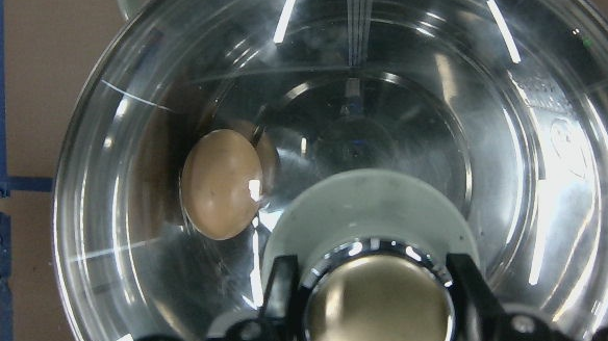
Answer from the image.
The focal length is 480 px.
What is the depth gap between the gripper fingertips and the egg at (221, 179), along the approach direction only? 9.2 cm
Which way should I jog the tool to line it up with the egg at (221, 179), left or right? left
